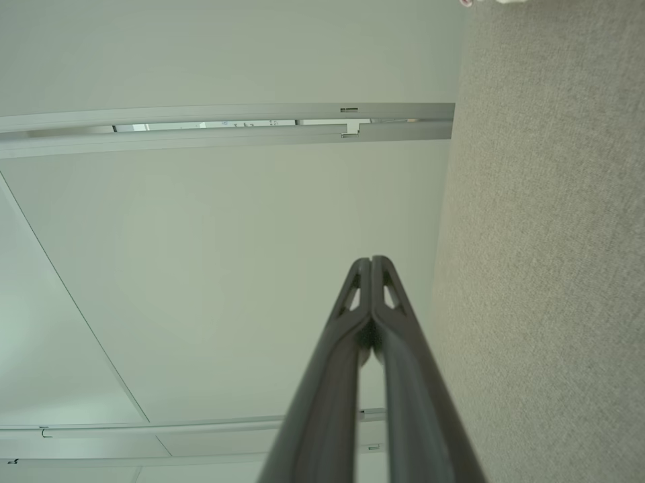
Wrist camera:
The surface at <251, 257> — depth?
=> 63.2 cm
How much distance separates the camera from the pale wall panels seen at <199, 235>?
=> 61.9 cm
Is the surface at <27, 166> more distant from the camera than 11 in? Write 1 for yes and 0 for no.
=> 1
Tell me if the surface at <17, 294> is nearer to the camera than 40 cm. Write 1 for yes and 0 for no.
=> 0
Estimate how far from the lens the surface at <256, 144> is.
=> 57.1 cm
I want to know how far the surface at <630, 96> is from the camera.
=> 13.3 cm
